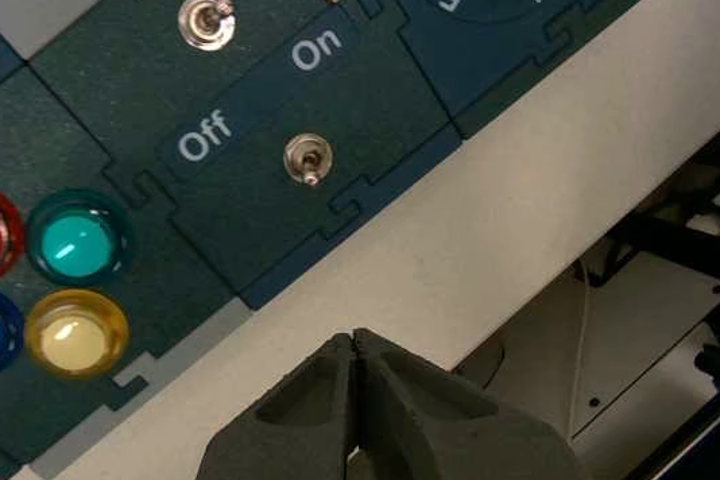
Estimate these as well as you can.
In a Cartesian frame with y pointing up over the image, would subtracting the y of the top toggle from the y of the bottom switch give a positive or negative number? Answer in JSON. -> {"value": "negative"}
Does hugging the left side of the frame give less or more clearance from the top toggle than hugging the right side? Answer in JSON. -> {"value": "less"}
Going by the picture, should the top toggle be shifted left or right to make it more off-centre? Answer in JSON. -> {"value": "left"}
With y measured upward from the image's bottom edge, is the y of the top toggle greater than the y of the bottom switch? Answer in JSON. -> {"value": "yes"}
